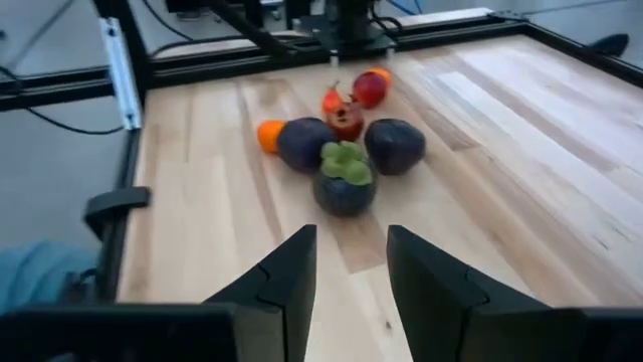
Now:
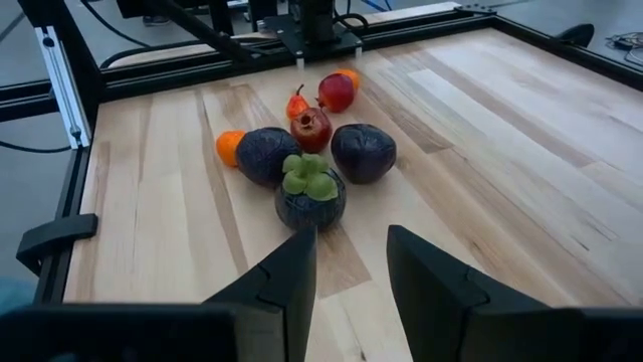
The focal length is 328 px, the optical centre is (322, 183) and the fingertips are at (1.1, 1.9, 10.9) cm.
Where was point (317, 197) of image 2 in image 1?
[353, 181]
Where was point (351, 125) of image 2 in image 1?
[384, 119]
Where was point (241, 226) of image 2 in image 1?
[279, 204]
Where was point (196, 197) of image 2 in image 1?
[237, 178]
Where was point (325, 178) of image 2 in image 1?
[360, 165]
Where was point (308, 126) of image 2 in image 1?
[344, 118]
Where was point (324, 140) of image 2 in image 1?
[358, 132]
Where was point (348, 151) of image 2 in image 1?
[380, 144]
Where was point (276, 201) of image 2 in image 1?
[313, 184]
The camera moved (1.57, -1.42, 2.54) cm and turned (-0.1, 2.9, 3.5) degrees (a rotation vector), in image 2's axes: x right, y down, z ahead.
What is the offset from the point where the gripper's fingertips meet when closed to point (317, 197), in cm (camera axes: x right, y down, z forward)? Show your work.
In image 1: (353, 181)
Lens distortion: small
Without the rotation = (353, 181) rotated by (0.1, -2.9, -3.5) degrees = (336, 179)
Shift in x = 336 − 317 = 19 px
Pixels from centre = 336 − 322 = 14 px
Depth = (focal length × move right − pixels from centre × move ahead) / shift = (328 × 1.57 − 14 × 2.54) / 19 = (514.96 − 35.56) / 19 = 479.4 / 19 = 25.2 cm
Right of the camera = (x − centre x) × depth / focal length = (317 − 322) × 25.2 / 328 = -0.4 cm
Down from the camera = (y − centre y) × depth / focal length = (197 − 183) × 25.2 / 328 = 1.1 cm
Offset = (right, down, depth) − fingertips = (-0.4, 1.1, 25.2) − (1.1, 1.9, 10.9) = (-1.5, -0.8, 14.3) cm
If I closed now, would that point be between the fingertips? no
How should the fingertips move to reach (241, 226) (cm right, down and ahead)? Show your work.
In image 1: (279, 204)
Lens distortion: small
Without the rotation = (279, 204) rotated by (0.1, -2.9, -3.5) degrees = (263, 207)
Shift in x = 263 − 241 = 22 px
Pixels from centre = 263 − 322 = -59 px
Depth = (focal length × move right − pixels from centre × move ahead) / shift = (328 × 1.57 − (-59) × 2.54) / 22 = (514.96 − (-149.86)) / 22 = 664.82 / 22 = 30.2 cm
Right of the camera = (x − centre x) × depth / focal length = (241 − 322) × 30.2 / 328 = -7.5 cm
Down from the camera = (y − centre y) × depth / focal length = (226 − 183) × 30.2 / 328 = 4.0 cm
Offset = (right, down, depth) − fingertips = (-7.5, 4.0, 30.2) − (1.1, 1.9, 10.9) = (-8.6, 2.1, 19.3) cm
If I closed now, would that point be between the fingertips? no
